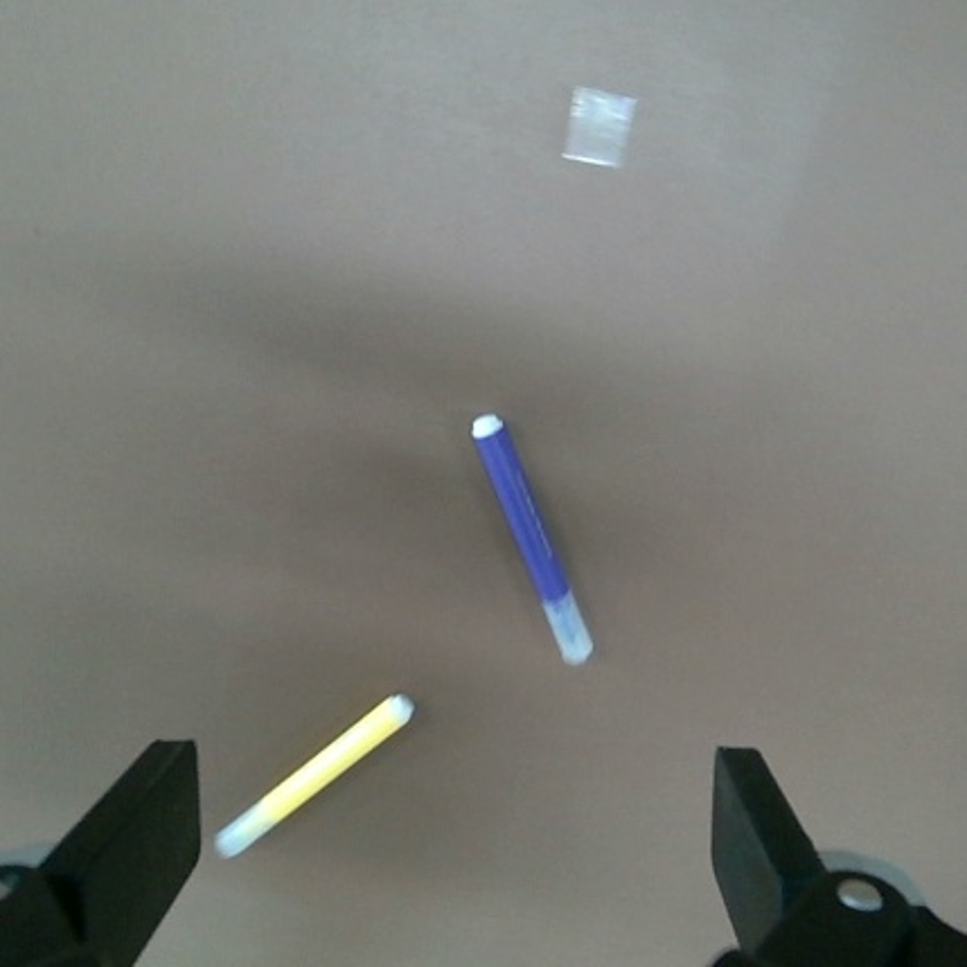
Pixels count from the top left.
> how far to the purple pen @ (490, 431) from the fingertips
Measure in millimeters. Return JSON.
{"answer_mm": 252}
